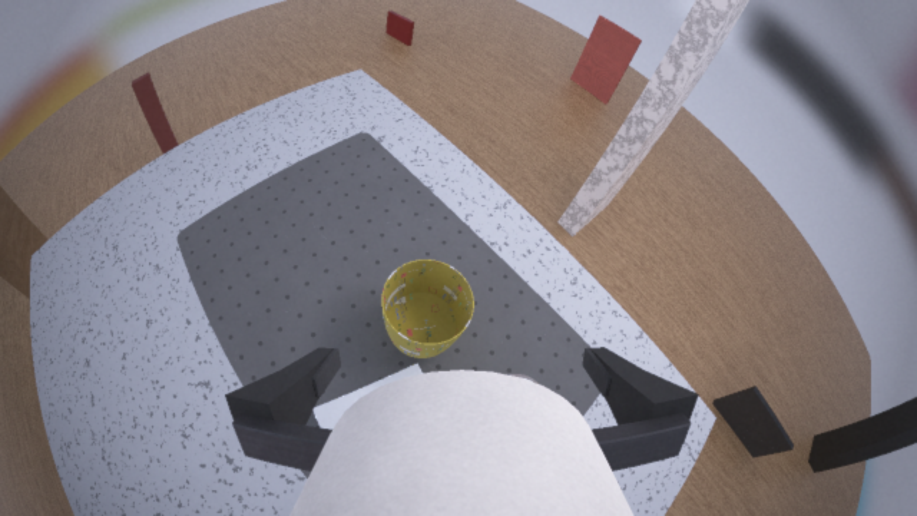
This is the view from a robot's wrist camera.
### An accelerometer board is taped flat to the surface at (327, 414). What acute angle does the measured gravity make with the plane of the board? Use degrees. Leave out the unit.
90

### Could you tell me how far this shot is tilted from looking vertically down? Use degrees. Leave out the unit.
33

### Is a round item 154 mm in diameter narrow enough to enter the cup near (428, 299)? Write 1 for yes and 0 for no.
0

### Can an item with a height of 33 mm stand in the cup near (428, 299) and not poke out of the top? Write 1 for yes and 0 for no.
1

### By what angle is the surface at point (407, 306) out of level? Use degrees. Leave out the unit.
1

